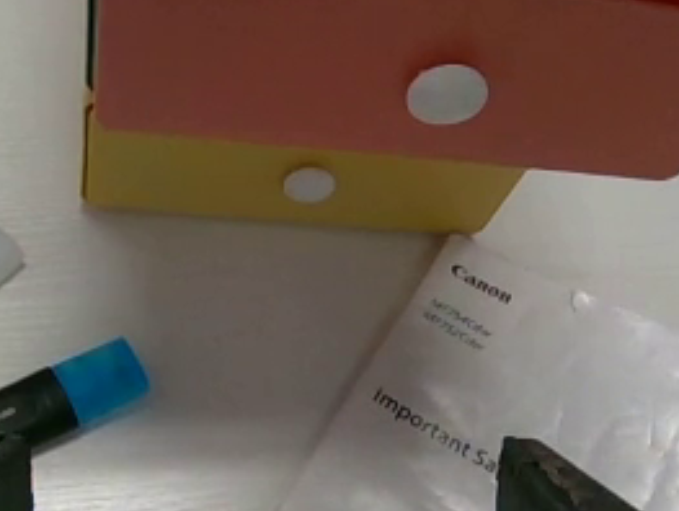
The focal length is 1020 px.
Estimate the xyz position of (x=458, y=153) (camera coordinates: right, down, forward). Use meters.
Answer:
(0.035, -0.029, 0.304)

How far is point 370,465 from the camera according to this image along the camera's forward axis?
411 millimetres

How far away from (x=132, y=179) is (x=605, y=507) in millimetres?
344

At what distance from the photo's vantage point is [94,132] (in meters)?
0.399

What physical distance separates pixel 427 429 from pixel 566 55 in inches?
7.88

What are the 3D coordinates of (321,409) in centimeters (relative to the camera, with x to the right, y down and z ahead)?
(-0.8, 6.5, 42.4)

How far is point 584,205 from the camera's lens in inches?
20.52

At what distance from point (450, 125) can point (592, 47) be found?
0.043m

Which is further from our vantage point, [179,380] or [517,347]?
[517,347]

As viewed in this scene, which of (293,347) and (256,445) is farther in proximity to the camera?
(293,347)

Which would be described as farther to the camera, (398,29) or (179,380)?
(179,380)

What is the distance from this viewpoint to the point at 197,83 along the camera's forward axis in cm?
27.3

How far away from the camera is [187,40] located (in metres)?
0.258

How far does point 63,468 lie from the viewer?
38.2 cm

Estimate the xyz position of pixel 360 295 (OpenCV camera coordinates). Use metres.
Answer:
(0.009, 0.019, 0.458)

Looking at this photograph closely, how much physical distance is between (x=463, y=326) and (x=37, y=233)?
191mm

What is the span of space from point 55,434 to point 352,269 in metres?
0.155

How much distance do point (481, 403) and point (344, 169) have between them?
0.116m

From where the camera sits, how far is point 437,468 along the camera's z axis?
0.416 metres

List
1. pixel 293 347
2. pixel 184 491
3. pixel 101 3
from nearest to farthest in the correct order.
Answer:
1. pixel 101 3
2. pixel 184 491
3. pixel 293 347

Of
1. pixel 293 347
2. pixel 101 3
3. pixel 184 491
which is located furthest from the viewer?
pixel 293 347

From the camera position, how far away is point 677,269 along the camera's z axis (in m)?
0.515

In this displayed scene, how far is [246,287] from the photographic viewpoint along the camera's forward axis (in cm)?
44.5
